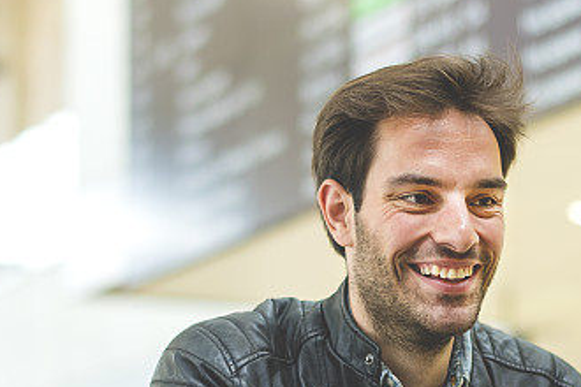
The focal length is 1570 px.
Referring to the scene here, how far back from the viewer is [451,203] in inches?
67.1

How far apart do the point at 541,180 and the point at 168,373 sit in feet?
10.4

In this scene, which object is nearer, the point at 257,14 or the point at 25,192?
the point at 257,14

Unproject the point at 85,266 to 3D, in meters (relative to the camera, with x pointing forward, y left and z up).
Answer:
(6.05, 0.77, -0.28)

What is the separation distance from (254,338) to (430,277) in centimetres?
21

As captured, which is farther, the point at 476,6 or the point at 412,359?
the point at 476,6

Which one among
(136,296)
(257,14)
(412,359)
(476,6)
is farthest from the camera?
(136,296)

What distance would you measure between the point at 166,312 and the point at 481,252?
21.3 feet

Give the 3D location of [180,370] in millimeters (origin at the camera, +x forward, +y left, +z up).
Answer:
(1682, 117, -188)

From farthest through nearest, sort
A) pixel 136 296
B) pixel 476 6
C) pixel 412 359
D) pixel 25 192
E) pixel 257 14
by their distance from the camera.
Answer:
pixel 25 192
pixel 136 296
pixel 257 14
pixel 476 6
pixel 412 359

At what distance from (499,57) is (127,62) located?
4132 millimetres

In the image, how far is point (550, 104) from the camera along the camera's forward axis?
3870mm

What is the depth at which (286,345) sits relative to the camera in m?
1.76

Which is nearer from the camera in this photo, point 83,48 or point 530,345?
point 530,345

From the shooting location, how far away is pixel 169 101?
561 centimetres

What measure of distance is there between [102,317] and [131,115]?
2970 mm

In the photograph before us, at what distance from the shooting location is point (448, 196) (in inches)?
67.4

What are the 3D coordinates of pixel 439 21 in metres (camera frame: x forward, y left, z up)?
(4.34, -0.41, 0.47)

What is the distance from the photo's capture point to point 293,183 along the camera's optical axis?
4929 millimetres

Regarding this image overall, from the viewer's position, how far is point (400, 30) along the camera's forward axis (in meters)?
4.51

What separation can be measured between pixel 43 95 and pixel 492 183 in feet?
26.8

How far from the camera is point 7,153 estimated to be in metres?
9.96

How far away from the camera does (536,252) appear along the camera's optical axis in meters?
5.57
